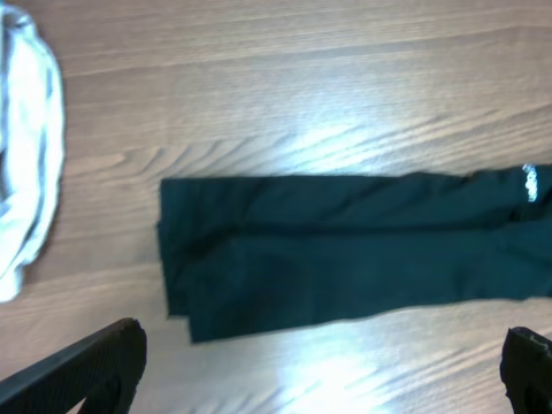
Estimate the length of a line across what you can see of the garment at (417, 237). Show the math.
Real size ≈ 15.5 cm
Edge pixels: (411, 174), (425, 304)
Size in the image = √((425 - 411)² + (304 - 174)²) = 131 px
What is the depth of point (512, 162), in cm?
46.7
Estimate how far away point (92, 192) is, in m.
0.39
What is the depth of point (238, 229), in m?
0.39
